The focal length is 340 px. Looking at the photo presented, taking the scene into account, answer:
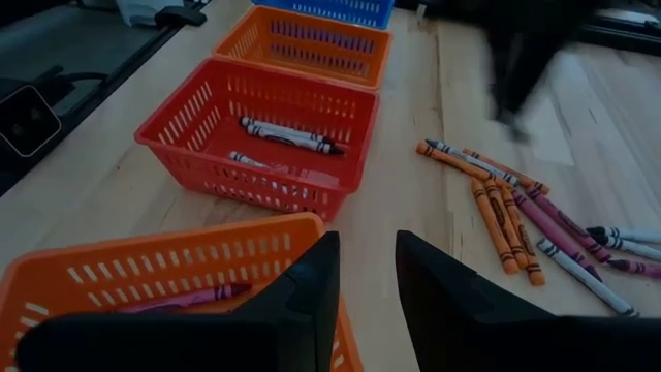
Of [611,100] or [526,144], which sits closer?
[526,144]

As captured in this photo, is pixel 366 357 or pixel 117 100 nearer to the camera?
pixel 366 357

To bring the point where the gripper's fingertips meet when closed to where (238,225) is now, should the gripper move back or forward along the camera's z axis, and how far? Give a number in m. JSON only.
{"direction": "forward", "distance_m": 0.075}

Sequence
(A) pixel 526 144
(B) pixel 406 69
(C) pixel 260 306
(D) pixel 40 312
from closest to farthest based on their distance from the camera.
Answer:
(C) pixel 260 306, (D) pixel 40 312, (A) pixel 526 144, (B) pixel 406 69

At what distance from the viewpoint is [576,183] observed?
1.045ft

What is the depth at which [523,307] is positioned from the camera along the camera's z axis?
6.1 cm

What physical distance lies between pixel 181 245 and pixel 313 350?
143 mm

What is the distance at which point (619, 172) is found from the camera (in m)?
0.337

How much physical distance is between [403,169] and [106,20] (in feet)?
7.826

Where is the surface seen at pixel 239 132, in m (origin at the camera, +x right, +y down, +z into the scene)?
(-0.087, -0.051, 0.311)

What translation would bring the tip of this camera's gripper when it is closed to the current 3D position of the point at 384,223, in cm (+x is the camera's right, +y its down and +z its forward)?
(3.0, 1.0, 15.6)

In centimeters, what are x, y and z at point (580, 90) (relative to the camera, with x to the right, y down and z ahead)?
(32.2, -12.7, 43.4)

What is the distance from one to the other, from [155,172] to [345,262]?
0.558 feet

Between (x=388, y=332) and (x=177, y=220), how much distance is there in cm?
16.7

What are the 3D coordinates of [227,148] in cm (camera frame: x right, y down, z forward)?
(-9.3, -3.5, 29.7)

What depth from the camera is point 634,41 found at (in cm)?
52.0

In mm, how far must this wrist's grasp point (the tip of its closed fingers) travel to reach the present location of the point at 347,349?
67

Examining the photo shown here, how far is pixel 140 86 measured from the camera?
0.342m

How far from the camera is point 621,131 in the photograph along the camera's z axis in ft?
1.257

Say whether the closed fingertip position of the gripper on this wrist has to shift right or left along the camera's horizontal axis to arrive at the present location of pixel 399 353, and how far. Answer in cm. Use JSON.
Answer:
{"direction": "right", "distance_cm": 2.9}

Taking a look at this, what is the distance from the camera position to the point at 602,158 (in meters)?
0.347

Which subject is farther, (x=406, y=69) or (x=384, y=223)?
(x=406, y=69)

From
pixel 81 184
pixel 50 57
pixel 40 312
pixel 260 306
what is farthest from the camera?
pixel 50 57

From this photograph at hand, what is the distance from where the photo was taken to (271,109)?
0.308 meters

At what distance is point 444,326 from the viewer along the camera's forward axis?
68 millimetres

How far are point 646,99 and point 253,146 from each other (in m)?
0.504

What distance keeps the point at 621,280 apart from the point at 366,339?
0.205 meters
